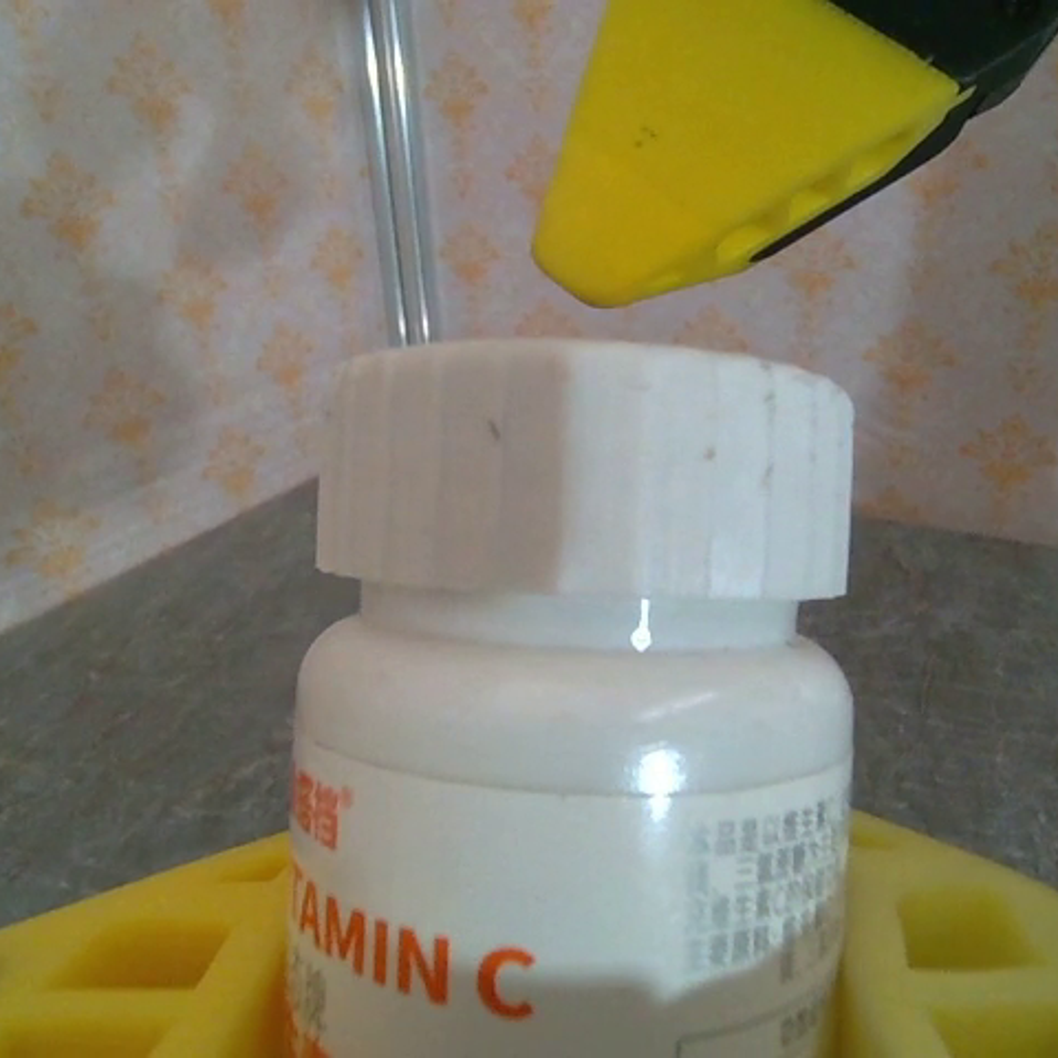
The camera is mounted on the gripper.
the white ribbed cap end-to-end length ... 4.0 cm
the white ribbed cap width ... 1.5 cm
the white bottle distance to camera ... 5.2 cm
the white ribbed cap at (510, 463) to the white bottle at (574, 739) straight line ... 1.7 cm
